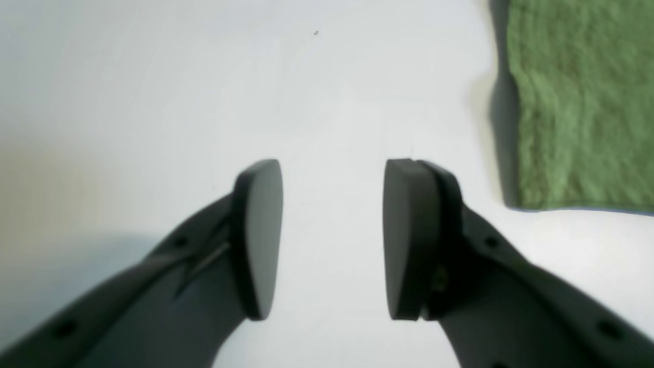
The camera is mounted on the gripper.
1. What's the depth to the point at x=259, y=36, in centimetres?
20.2
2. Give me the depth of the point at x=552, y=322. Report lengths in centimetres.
5.7
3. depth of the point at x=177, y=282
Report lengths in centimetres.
7.2
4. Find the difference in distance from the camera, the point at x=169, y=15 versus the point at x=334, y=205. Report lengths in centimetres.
3.4
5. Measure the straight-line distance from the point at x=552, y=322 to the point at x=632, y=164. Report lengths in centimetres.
17.6
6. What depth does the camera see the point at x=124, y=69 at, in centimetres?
19.2
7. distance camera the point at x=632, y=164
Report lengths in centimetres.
18.3
